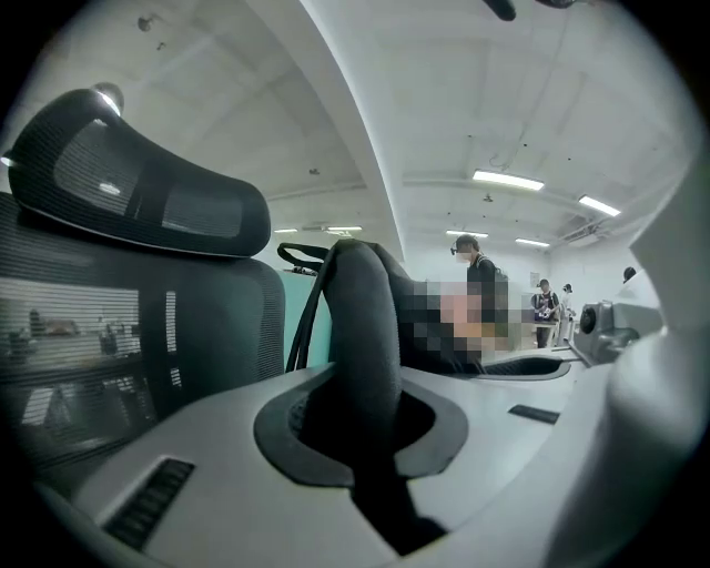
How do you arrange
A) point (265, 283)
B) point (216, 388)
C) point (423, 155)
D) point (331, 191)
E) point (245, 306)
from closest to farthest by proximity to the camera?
point (216, 388), point (245, 306), point (265, 283), point (423, 155), point (331, 191)

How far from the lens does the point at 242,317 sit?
0.799 ft

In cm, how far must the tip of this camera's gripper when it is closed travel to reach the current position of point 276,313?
26.0

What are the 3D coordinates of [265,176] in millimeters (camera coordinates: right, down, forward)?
(-2059, -2473, 3342)

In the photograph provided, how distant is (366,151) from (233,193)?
141.8cm

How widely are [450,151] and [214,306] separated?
348.5 centimetres

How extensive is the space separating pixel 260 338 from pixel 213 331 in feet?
0.29

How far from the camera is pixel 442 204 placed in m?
3.63

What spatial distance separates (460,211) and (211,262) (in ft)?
16.14

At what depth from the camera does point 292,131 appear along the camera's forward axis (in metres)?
2.15

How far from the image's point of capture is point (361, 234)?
5.61 metres

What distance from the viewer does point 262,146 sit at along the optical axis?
8.010 feet

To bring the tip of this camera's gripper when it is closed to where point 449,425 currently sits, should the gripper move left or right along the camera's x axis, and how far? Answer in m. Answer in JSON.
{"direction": "right", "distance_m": 0.026}

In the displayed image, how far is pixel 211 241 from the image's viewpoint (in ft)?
0.65

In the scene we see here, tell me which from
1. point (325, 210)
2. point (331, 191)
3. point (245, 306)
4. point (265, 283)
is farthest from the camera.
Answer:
point (325, 210)

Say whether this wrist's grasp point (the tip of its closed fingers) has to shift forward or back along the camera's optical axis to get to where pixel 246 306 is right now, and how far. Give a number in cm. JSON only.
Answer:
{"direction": "forward", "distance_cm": 14.6}

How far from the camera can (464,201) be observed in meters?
3.30

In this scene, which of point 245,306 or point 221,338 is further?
point 245,306

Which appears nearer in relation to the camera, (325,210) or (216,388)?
(216,388)

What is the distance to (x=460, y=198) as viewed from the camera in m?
3.23

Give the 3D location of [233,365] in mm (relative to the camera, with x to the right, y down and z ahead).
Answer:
(-185, 132, 212)

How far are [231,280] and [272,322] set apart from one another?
0.370ft

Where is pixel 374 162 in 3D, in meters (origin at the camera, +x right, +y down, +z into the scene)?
(0.202, -1.094, 1.351)

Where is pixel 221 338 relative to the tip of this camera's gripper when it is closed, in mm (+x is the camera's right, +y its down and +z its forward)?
(-200, 32, 92)

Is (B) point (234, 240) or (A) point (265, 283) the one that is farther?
(A) point (265, 283)

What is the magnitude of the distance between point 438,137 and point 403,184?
133.2 cm

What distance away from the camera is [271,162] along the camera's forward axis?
287.4 centimetres
